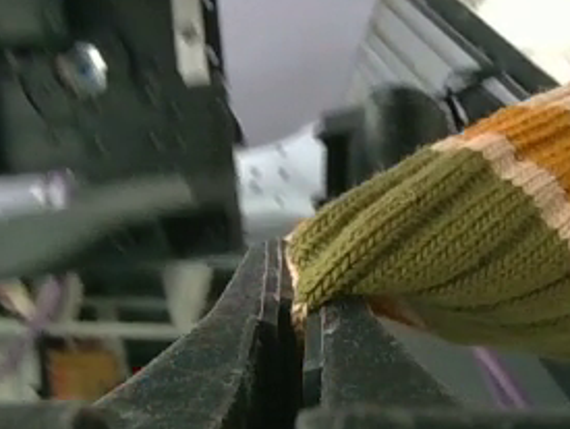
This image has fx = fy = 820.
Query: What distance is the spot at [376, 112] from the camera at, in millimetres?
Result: 478 millimetres
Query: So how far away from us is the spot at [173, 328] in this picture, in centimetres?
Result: 282.1 centimetres
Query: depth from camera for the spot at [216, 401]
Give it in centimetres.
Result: 8.0 centimetres
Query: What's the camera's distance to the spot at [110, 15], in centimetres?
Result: 27.7 centimetres
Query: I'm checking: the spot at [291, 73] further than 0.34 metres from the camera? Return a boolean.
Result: true
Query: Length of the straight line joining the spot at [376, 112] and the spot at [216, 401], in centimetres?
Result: 41.0 centimetres
